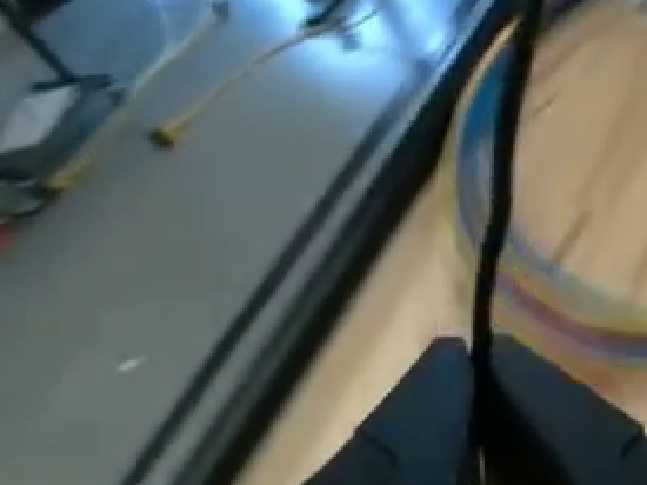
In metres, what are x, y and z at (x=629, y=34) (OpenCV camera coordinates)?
(0.178, -0.121, 0.427)

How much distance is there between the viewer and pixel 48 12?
4568 millimetres

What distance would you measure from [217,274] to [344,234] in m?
1.683

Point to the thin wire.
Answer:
(514, 102)

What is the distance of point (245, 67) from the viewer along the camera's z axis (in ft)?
9.647

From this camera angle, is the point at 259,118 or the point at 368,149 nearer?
the point at 368,149

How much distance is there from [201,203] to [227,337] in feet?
2.144

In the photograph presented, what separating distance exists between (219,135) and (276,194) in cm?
55.2

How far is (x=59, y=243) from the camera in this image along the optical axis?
8.832 ft

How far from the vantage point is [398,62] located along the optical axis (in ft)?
7.773

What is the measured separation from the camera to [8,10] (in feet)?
11.121

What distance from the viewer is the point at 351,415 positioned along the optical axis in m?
0.343

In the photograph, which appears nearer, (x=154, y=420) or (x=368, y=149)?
(x=154, y=420)

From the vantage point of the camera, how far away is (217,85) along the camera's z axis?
2.945 meters

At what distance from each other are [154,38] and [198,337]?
2.137 metres

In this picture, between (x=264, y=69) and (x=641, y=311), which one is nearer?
(x=641, y=311)

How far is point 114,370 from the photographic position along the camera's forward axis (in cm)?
200.1

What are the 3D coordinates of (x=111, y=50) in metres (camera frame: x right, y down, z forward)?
(-1.010, -0.927, 3.819)
